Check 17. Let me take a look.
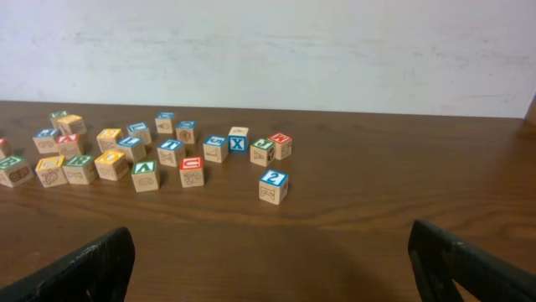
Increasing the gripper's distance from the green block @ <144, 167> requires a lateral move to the right.
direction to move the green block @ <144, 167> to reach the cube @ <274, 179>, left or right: right
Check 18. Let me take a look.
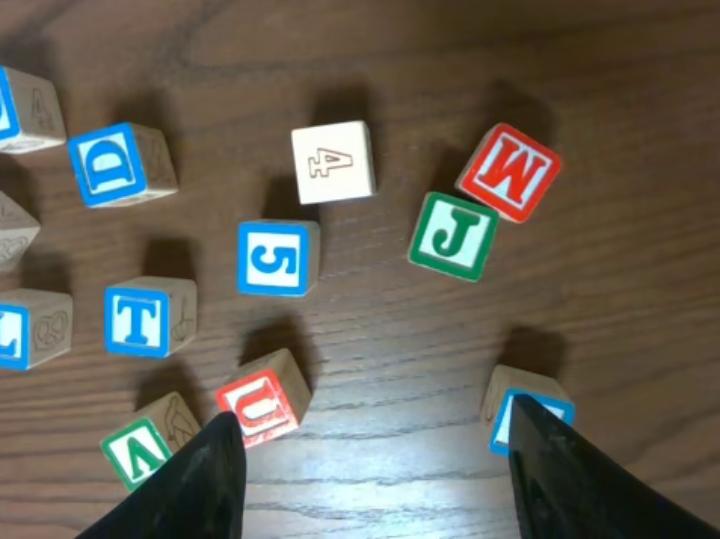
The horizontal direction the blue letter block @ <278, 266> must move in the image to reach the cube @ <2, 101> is left.
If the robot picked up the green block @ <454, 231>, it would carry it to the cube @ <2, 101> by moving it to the left in the frame.
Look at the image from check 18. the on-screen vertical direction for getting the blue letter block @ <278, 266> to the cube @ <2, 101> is up
